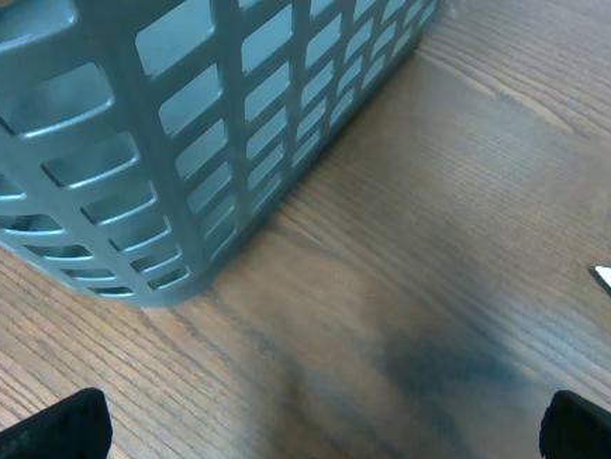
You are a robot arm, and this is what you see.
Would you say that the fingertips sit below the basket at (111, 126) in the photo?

Yes.

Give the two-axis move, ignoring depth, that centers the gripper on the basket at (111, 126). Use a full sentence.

The lateral and vertical move bringing the gripper in line with the basket is 5.2cm to the left and 5.1cm up.

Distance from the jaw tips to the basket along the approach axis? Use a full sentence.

In the pointing direction, the distance still to close between the jaws and the basket is 4.6cm.

